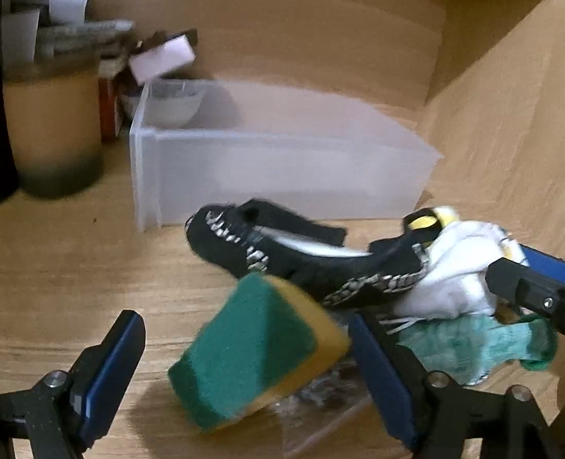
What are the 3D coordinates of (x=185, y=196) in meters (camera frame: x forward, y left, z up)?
(0.206, 0.065, 0.023)

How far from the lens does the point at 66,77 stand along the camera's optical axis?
168 mm

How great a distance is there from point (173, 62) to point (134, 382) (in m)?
0.319

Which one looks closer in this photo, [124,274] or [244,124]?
[124,274]

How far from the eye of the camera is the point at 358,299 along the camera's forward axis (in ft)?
0.443

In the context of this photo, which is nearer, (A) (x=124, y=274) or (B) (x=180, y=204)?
(A) (x=124, y=274)

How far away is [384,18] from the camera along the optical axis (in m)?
0.405

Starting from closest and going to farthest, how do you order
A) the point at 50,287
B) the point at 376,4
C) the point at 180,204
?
the point at 50,287
the point at 180,204
the point at 376,4

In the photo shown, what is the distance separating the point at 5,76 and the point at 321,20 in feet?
1.320

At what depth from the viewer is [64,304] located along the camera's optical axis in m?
0.145

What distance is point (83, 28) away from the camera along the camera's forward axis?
0.216m

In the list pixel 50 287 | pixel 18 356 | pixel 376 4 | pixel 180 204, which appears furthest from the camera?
pixel 376 4

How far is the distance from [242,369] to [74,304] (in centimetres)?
11.4

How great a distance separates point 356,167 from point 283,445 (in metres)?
0.194

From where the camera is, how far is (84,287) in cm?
15.9

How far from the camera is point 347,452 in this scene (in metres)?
0.118

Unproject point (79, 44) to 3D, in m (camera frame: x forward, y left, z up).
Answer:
(0.219, 0.187, 0.179)

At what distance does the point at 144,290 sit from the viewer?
0.170 m

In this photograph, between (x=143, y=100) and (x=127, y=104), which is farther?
(x=127, y=104)

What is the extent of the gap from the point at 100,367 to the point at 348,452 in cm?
11.5

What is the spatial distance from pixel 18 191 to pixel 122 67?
0.172 meters

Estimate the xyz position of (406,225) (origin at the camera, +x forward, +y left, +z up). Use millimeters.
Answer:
(171, -71, 2)

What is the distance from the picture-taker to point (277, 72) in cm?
42.1
